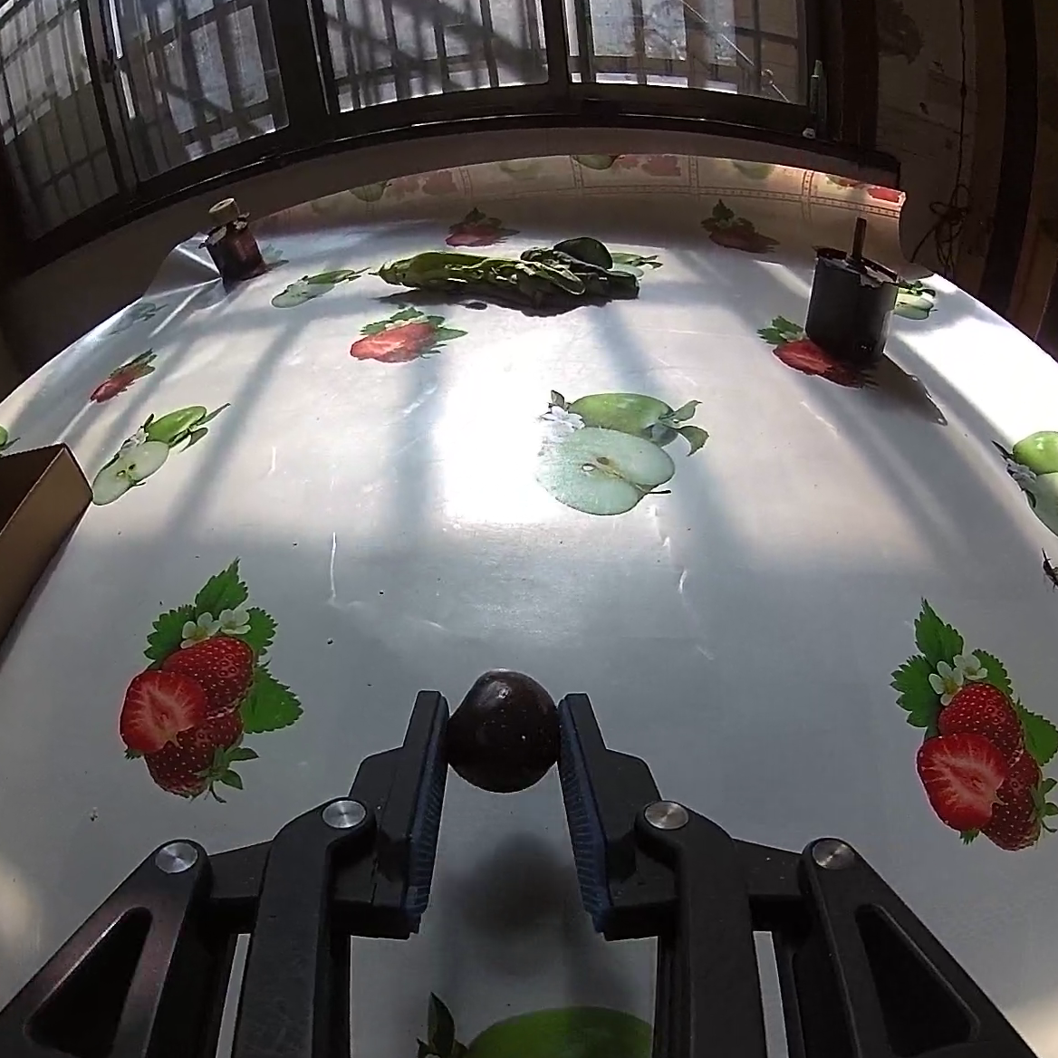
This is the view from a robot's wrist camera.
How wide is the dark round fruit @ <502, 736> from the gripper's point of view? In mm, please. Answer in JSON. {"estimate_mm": 23}
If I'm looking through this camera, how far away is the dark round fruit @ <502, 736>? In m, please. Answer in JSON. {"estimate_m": 0.107}
